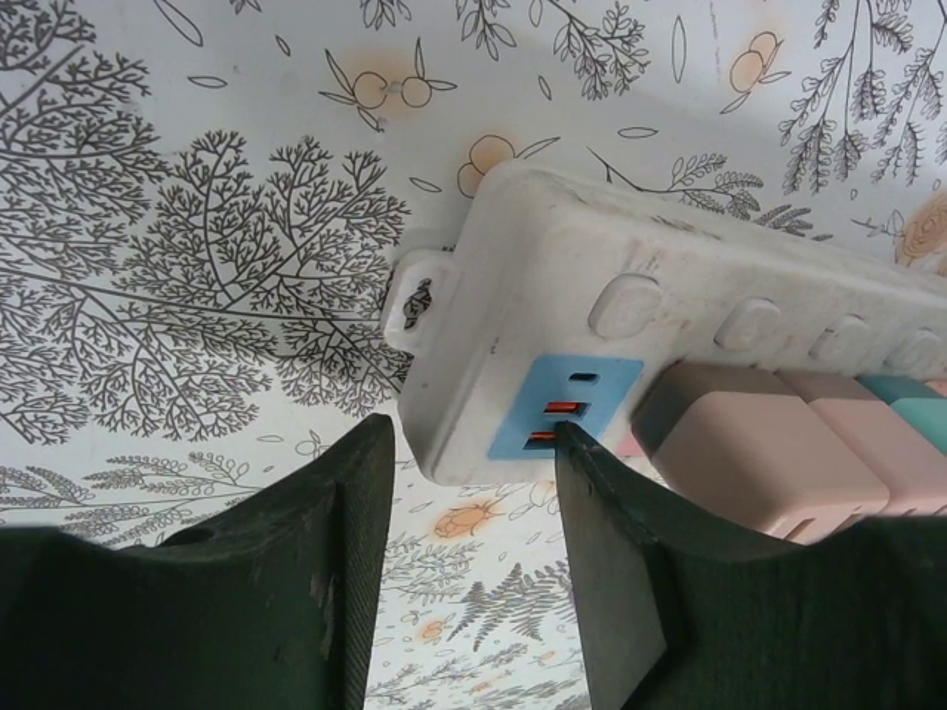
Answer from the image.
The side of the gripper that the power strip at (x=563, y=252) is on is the right.
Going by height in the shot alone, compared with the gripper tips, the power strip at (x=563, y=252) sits higher.
